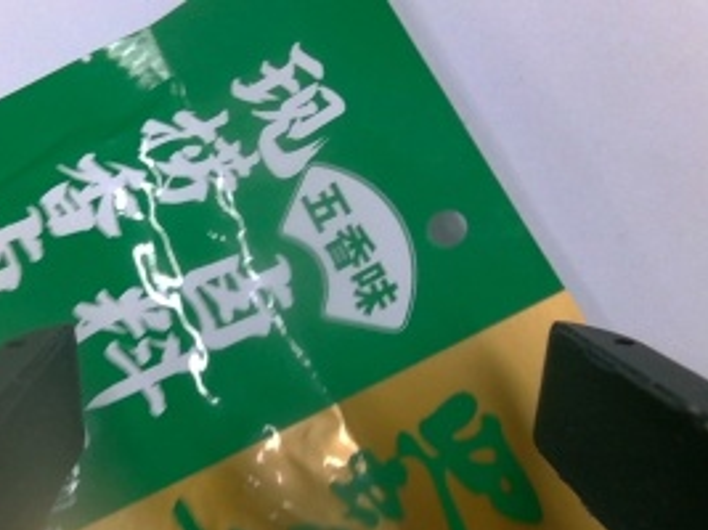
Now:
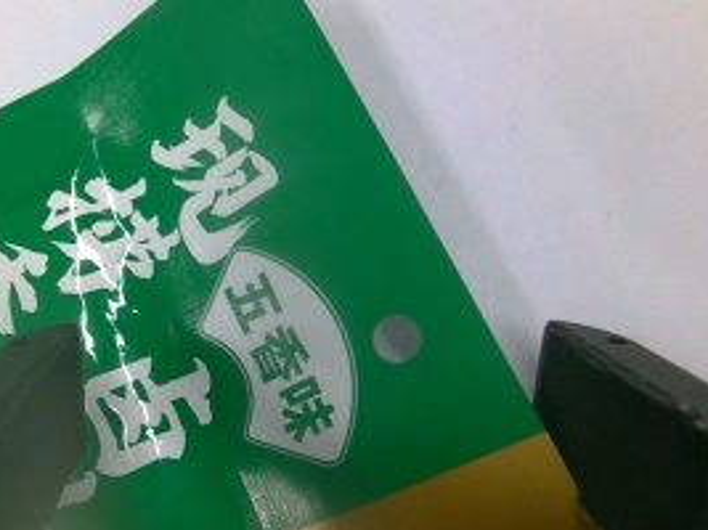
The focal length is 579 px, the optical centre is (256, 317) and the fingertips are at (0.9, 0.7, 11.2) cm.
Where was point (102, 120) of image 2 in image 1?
[186, 62]
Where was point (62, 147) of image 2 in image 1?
[152, 84]
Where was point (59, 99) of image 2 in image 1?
[148, 44]
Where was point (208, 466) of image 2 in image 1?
[290, 341]
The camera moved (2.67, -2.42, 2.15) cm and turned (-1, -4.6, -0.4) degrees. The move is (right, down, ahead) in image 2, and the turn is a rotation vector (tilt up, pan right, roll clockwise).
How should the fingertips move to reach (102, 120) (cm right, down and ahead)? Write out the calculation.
Same point in image 1: (186, 62)
Lens distortion: small
Corrected for the turn = (186, 62) rotated by (1, 4.6, 0.4) degrees = (234, 51)
Shift in x = 234 - 102 = 132 px
Pixels from centre = 234 - 256 = -22 px
Depth = (focal length * move right - pixels from centre * move ahead) / shift = (579 * 2.67 - (-22) * 2.15) / 132 = (1545.93 - (-47.3)) / 132 = 1593.23 / 132 = 12.1 cm
Right of the camera = (x - centre x) * depth / focal length = (102 - 256) * 12.1 / 579 = -3.2 cm
Down from the camera = (y - centre y) * depth / focal length = (120 - 317) * 12.1 / 579 = -4.1 cm
Offset = (right, down, depth) - fingertips = (-3.2, -4.1, 12.1) - (0.9, 0.7, 11.2) = (-4.1, -4.8, 0.9) cm
If I closed now, would that point be between the fingertips? no
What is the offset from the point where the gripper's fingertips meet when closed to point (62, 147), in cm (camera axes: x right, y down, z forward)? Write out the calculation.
Same point in image 1: (152, 84)
Lens distortion: small
Corrected for the turn = (152, 84) rotated by (1, 4.6, 0.4) degrees = (200, 74)
Shift in x = 200 - 62 = 138 px
Pixels from centre = 200 - 256 = -56 px
Depth = (focal length * move right - pixels from centre * move ahead) / shift = (579 * 2.67 - (-56) * 2.15) / 138 = (1545.93 - (-120.4)) / 138 = 1666.33 / 138 = 12.1 cm
Right of the camera = (x - centre x) * depth / focal length = (62 - 256) * 12.1 / 579 = -4.1 cm
Down from the camera = (y - centre y) * depth / focal length = (147 - 317) * 12.1 / 579 = -3.6 cm
Offset = (right, down, depth) - fingertips = (-4.1, -3.6, 12.1) - (0.9, 0.7, 11.2) = (-5.0, -4.3, 0.9) cm
If I closed now, would that point be between the fingertips? no
